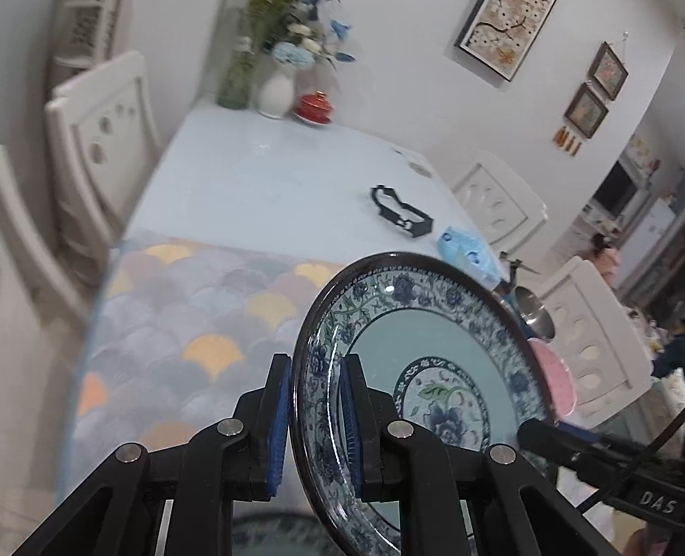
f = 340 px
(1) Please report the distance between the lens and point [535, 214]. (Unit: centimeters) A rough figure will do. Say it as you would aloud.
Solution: Seventy-nine centimetres
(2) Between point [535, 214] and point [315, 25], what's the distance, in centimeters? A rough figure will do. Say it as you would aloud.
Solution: Seventy-nine centimetres
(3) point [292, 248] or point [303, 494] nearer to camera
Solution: Point [303, 494]
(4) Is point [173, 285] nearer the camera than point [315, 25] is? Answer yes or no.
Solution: Yes
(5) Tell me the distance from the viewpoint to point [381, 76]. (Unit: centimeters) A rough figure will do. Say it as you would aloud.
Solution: Ninety-one centimetres
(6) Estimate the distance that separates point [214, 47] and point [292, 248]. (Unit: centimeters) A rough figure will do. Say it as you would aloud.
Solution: Sixty-seven centimetres
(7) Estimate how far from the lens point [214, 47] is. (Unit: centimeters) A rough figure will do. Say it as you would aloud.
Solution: Sixty-nine centimetres
